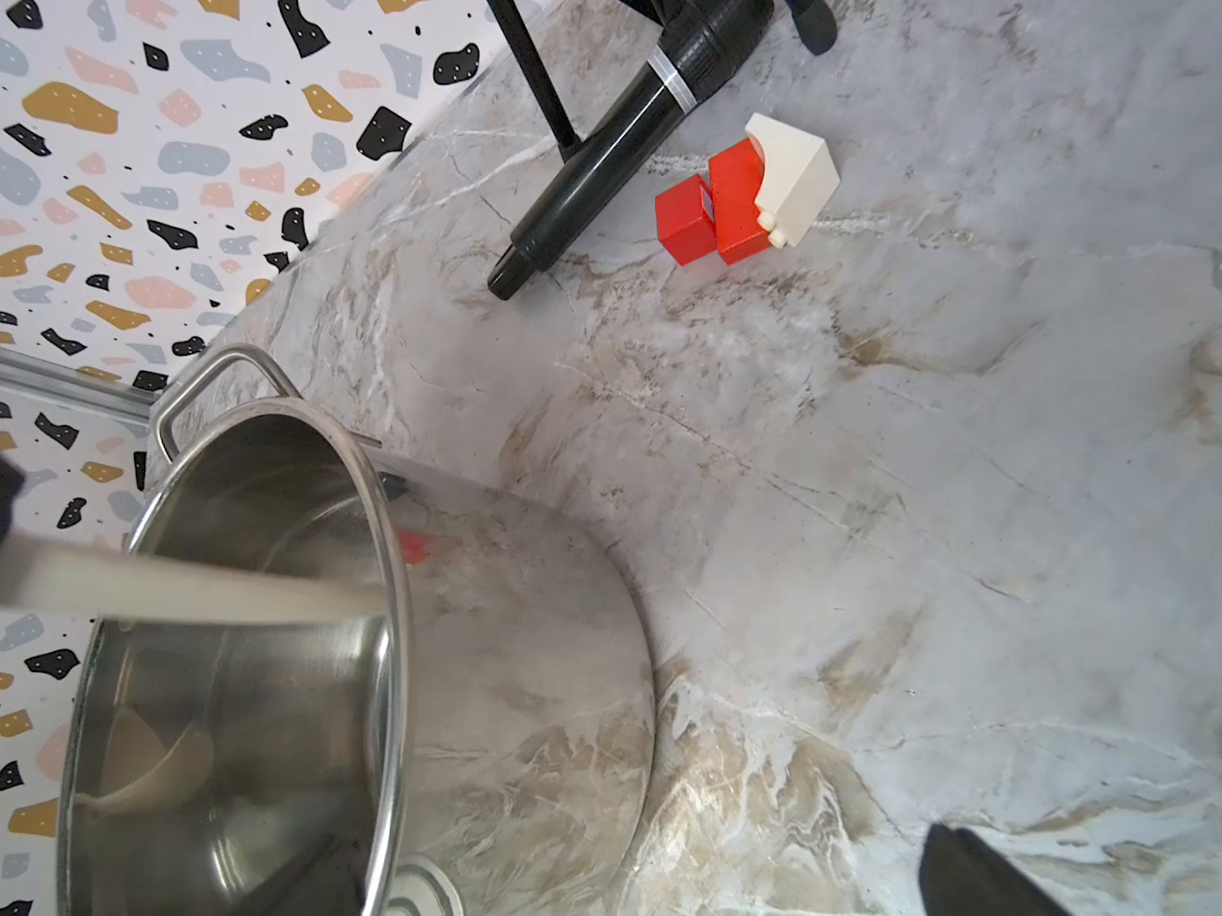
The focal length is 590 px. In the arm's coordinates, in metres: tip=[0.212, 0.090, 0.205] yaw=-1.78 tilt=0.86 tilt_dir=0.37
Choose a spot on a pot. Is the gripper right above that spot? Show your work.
Pot: at (458, 718)
Spot straight below the gripper: (894, 743)
Offset right in the image ≈ -0.105 m
Offset up in the image ≈ 0.012 m
Image right, in the arm's axes = (cos(yaw), sin(yaw)) = (cos(-1.78), sin(-1.78)) = (-0.208, -0.978)
Image up, in the arm's axes = (-sin(yaw), cos(yaw)) = (0.978, -0.208)
Move = offset right * image right + offset up * image up = -0.105 * (-0.208, -0.978) + 0.012 * (0.978, -0.208) = (0.034, 0.100) m
Target = tip + move = (0.212, 0.090) + (0.034, 0.100) = (0.246, 0.190) m
Length of the move = sqrt(0.034^2 + 0.100^2) = 0.106 m
Lined up (within 0.02 m)? 0.106 >= 0.02, so no
